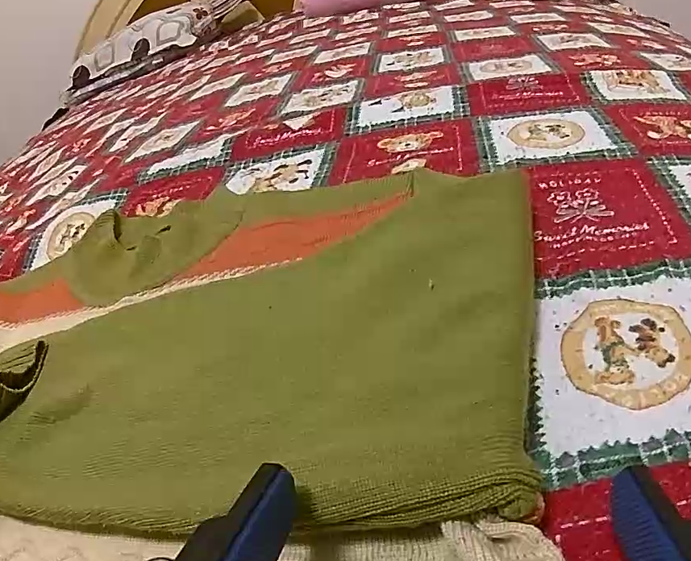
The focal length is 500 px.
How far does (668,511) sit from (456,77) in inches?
15.85

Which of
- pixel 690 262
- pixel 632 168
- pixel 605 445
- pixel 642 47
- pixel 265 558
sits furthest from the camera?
pixel 642 47

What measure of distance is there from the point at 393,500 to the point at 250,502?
0.123ft

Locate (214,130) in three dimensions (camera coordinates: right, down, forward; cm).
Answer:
(-13.2, -14.6, 46.1)

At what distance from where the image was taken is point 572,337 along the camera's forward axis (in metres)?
0.158

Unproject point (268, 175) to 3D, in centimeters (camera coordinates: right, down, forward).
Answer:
(-5.3, -7.0, 32.8)

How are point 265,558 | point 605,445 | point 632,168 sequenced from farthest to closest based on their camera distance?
point 632,168, point 605,445, point 265,558

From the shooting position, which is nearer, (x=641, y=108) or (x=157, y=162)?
(x=641, y=108)

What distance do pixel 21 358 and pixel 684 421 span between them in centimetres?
30.0

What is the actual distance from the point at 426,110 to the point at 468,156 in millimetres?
93

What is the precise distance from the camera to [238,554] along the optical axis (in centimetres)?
8.0

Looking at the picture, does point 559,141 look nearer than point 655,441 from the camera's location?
No

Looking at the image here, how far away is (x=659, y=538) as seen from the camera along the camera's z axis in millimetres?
70

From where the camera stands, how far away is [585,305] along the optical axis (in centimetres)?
16.7

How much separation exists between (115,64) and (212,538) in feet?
4.645

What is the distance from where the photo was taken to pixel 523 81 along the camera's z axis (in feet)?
1.225

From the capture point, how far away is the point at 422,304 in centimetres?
17.4

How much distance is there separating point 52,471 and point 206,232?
0.517ft

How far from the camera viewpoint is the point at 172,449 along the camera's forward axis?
154mm

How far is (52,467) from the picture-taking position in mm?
165

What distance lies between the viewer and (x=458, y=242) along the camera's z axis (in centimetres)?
19.5

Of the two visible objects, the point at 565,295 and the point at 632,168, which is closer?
the point at 565,295

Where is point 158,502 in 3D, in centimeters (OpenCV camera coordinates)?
(-6.2, 6.7, 13.8)
